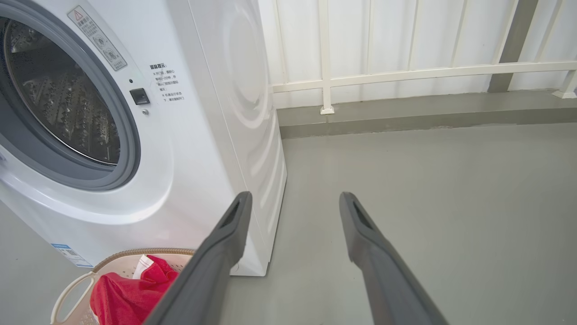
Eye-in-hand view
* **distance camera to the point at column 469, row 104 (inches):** 43.3
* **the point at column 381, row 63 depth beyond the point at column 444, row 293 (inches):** 26.6
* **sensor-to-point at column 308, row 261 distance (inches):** 24.0
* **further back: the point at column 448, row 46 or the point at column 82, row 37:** point at column 448, row 46
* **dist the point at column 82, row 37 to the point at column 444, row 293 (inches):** 31.2
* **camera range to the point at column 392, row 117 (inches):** 43.6
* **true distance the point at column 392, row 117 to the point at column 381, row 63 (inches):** 12.2
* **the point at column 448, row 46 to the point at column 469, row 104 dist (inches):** 12.3
